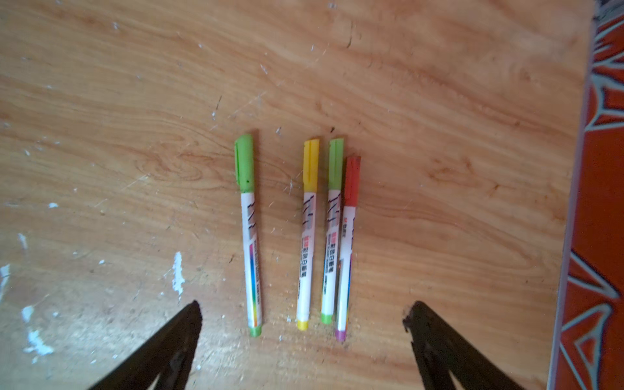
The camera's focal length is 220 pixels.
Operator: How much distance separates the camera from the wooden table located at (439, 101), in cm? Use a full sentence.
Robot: The wooden table located at (439, 101) appears at a camera distance of 21.5 cm.
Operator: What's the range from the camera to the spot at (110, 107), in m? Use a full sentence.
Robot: Relative to the camera, the spot at (110, 107) sits at a depth of 0.157 m.
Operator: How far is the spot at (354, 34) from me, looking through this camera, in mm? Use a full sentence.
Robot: The range from the camera to the spot at (354, 34) is 199 mm.
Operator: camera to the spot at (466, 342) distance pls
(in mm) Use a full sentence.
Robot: Measured from the camera, the spot at (466, 342) is 69 mm away.
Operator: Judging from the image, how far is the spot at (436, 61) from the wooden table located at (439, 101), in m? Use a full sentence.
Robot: The Euclidean distance from the spot at (436, 61) to the wooden table located at (439, 101) measures 0.037 m.
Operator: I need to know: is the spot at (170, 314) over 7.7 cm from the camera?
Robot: yes
